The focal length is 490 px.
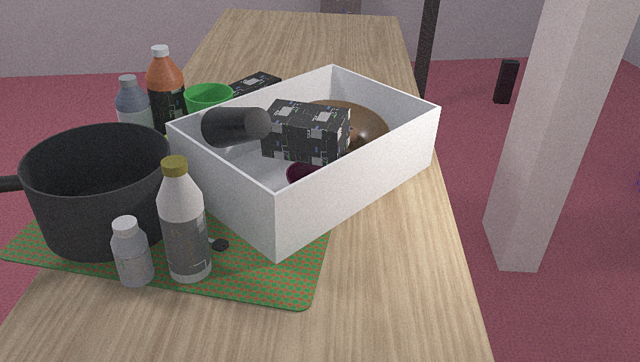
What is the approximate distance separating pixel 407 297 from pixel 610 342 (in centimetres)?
149.2

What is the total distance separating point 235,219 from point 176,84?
32.3 cm

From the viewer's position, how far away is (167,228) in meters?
0.61

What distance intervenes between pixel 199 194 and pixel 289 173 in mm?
248

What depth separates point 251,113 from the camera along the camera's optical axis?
696mm

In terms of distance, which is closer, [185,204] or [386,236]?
[185,204]

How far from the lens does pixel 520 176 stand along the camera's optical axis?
1856 millimetres

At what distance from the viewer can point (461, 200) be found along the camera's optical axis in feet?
7.96

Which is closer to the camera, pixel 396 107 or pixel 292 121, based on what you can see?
pixel 292 121

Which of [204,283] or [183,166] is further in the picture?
[204,283]

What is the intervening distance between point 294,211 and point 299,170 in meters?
0.20

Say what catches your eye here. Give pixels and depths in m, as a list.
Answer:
- box (306,133): 0.734 m
- bottle (131,252): 0.618 m
- key (219,244): 0.719 m

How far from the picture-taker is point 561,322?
1825 millimetres

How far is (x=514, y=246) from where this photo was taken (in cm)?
195.3

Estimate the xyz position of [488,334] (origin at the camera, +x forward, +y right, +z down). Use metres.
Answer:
(1.769, 0.603, 0.549)

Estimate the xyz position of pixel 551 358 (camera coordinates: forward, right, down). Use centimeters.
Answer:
(169.4, 79.2, 60.8)

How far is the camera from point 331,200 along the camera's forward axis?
0.73m

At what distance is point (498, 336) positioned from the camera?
5.781ft
